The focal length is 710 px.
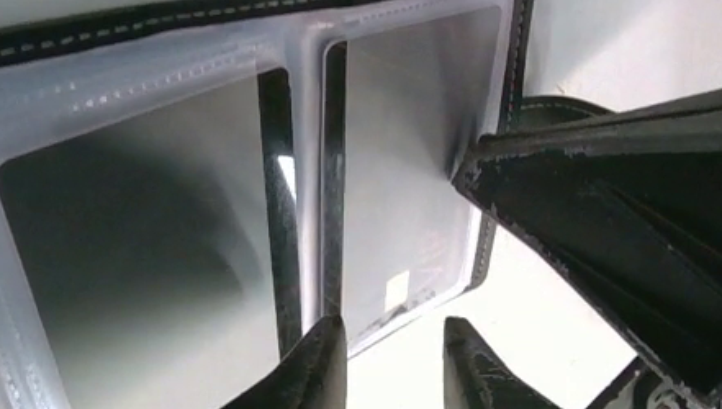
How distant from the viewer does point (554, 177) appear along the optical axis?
163 millimetres

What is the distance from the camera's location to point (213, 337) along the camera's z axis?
0.512ft

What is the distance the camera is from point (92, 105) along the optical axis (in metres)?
0.11

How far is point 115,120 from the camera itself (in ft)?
0.38

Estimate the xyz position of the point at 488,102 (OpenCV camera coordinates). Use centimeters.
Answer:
(3.4, -2.7, 18.9)

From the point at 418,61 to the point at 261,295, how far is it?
0.212ft

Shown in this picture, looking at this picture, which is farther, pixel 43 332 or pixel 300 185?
pixel 300 185

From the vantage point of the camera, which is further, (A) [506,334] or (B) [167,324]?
(A) [506,334]

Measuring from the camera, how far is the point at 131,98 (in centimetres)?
11.8

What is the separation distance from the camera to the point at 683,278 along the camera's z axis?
0.15m

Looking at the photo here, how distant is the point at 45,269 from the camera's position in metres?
0.12

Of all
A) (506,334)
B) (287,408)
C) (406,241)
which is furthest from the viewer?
(506,334)

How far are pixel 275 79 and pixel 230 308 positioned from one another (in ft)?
0.17

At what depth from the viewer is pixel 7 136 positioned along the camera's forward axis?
0.11 m

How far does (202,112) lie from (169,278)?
0.04m

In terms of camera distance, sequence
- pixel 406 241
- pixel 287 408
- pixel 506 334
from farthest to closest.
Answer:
1. pixel 506 334
2. pixel 406 241
3. pixel 287 408

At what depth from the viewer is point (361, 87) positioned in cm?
15.5

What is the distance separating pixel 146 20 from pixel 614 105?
6.50 inches

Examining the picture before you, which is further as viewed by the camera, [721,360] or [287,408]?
[721,360]

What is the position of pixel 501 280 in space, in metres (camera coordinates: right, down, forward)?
(0.049, 0.027, 0.241)

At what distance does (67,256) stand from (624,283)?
11.9cm

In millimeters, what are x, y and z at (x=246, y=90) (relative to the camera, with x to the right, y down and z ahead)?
(-21, -21, 133)

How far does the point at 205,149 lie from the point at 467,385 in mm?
65
